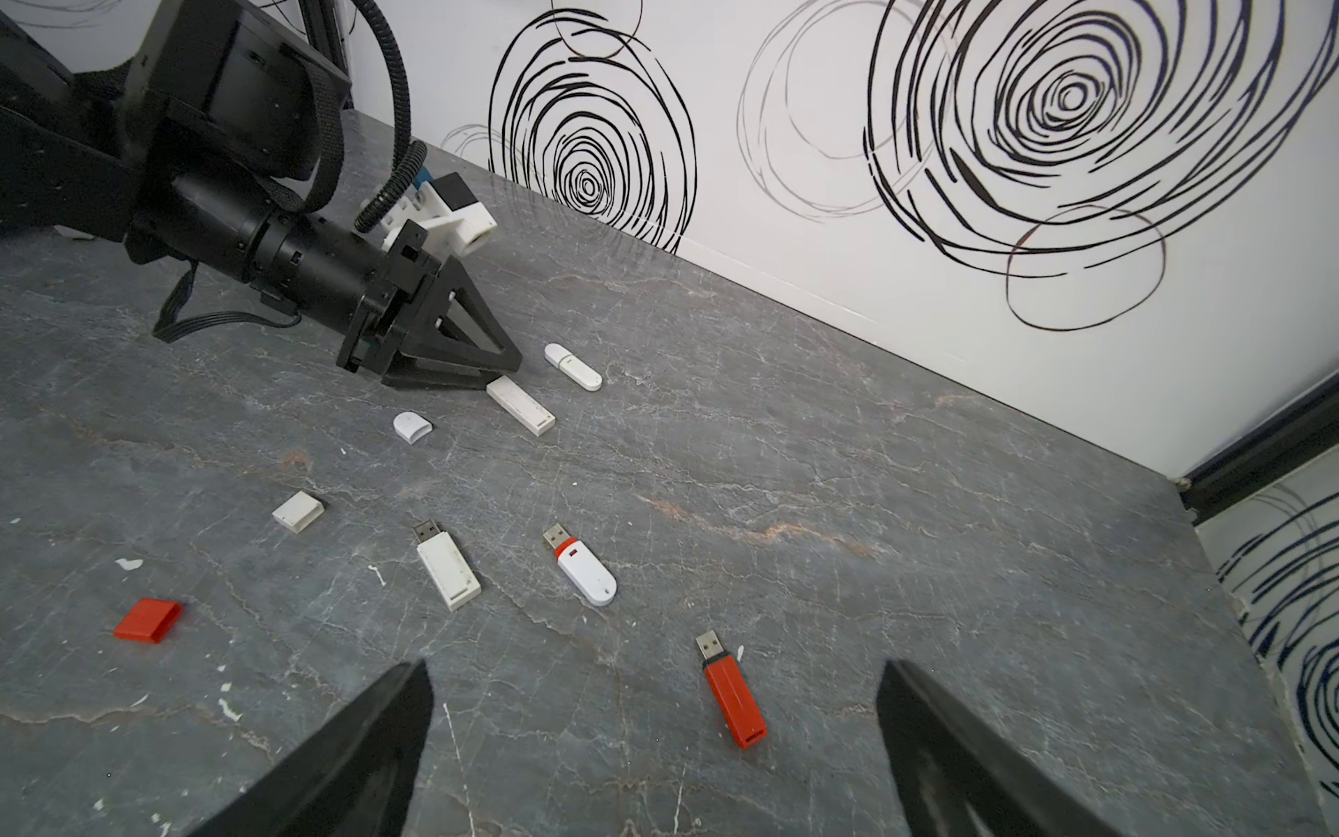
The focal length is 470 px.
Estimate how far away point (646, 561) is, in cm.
29.5
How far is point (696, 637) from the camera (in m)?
0.269
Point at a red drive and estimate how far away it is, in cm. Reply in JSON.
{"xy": [734, 699], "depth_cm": 24.2}
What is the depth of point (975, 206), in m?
0.471
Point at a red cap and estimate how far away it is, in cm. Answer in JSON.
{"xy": [148, 619], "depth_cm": 21.7}
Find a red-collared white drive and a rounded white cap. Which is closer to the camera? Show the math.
Red-collared white drive: pixel (587, 573), depth ≈ 27.3 cm
Rounded white cap: pixel (413, 427), depth ≈ 31.9 cm
Comparison: 27.3 < 31.9
Closer: red-collared white drive
